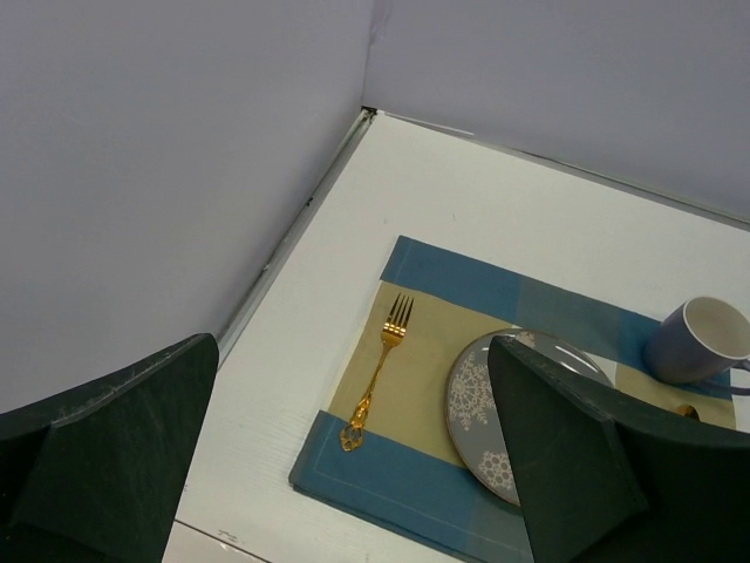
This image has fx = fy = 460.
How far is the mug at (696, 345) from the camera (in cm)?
53.8
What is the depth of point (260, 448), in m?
0.482
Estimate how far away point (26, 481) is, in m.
0.067
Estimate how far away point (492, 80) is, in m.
0.750
